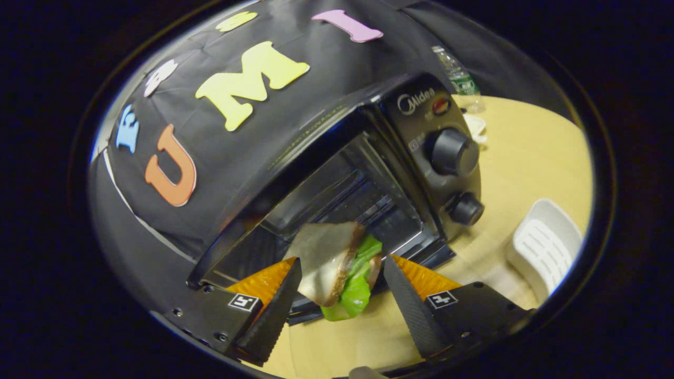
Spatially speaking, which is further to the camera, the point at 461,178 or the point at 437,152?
the point at 461,178

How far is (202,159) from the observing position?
0.437 meters

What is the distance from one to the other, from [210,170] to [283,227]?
35.5 centimetres

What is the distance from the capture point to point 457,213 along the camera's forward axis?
11.6 centimetres

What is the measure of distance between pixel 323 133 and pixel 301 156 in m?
0.017

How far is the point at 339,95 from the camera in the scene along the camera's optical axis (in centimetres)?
43.7

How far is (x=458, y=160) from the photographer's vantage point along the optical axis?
0.076 m

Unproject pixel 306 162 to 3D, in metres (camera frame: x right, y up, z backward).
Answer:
(-0.016, 0.017, -0.085)

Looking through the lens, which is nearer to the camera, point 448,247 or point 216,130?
point 448,247

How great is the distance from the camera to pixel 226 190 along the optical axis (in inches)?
19.80

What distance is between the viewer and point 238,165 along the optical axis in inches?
18.81

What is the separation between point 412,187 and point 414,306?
0.085 meters

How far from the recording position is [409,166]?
9.2cm

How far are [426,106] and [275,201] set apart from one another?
0.349ft

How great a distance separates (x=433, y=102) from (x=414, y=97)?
1.5cm

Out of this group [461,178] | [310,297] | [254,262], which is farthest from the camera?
[254,262]

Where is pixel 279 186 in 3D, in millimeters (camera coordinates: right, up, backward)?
(-32, 4, -88)

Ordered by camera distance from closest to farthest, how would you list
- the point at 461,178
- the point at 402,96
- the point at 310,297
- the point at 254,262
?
1. the point at 402,96
2. the point at 461,178
3. the point at 310,297
4. the point at 254,262

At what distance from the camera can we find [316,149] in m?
0.083

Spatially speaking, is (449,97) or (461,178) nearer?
(449,97)

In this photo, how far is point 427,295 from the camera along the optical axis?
6.8 centimetres

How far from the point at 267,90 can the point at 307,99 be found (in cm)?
13.5

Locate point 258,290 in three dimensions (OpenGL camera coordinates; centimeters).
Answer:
(-4.9, -6.8, -7.8)
